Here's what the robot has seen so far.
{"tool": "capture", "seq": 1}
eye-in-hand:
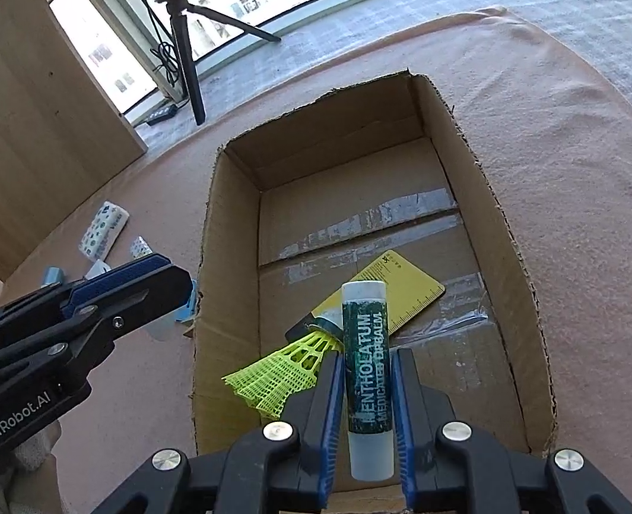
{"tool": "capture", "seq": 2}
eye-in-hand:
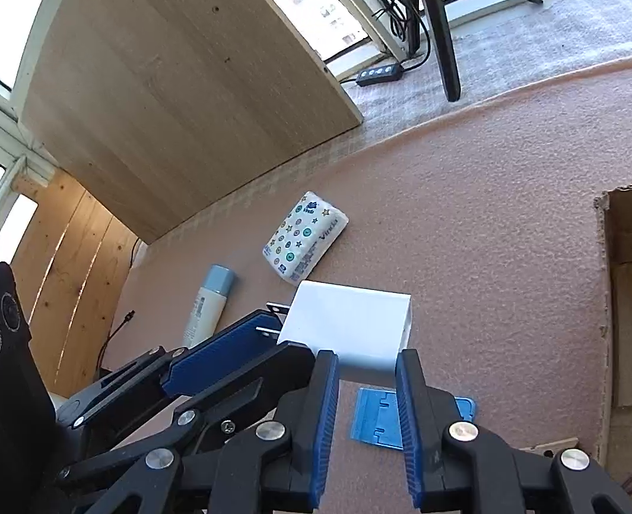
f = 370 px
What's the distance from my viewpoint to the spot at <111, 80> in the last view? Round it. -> Estimated at 16 inches.
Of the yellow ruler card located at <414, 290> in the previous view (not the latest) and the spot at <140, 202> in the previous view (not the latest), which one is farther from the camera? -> I'd go with the spot at <140, 202> in the previous view (not the latest).
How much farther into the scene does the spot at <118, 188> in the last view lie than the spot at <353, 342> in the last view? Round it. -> I'd say 19 inches.
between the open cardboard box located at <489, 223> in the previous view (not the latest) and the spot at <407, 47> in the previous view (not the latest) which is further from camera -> The spot at <407, 47> in the previous view (not the latest) is farther.
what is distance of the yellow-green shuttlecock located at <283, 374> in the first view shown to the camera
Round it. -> 7 inches, roughly.
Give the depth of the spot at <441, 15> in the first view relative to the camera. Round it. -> Estimated at 15 inches.
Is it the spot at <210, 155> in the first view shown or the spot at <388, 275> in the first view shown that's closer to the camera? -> the spot at <388, 275> in the first view shown
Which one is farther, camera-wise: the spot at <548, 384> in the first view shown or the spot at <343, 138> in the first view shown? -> The spot at <343, 138> in the first view shown, I'd say.
